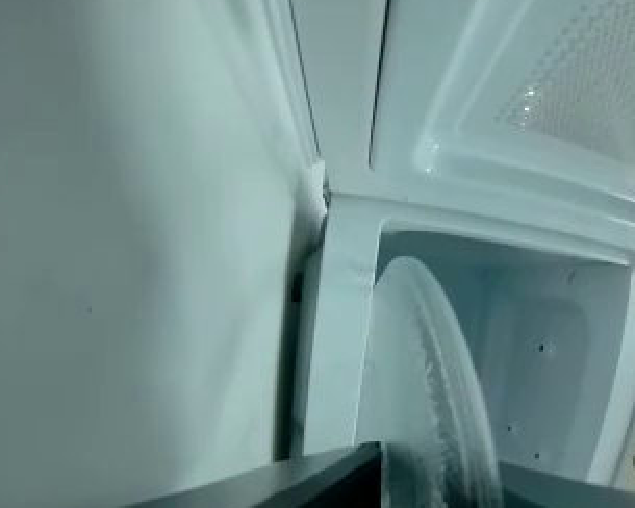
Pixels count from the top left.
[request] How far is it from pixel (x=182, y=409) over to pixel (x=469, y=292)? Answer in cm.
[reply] 38.2 centimeters
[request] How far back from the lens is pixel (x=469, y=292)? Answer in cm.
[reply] 38.0 centimeters
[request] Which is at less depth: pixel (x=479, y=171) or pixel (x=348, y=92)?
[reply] pixel (x=348, y=92)
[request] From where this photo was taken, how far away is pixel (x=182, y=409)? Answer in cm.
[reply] 8.4 centimeters
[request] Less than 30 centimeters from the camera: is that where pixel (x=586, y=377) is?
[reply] yep
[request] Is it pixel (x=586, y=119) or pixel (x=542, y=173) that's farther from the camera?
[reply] pixel (x=542, y=173)
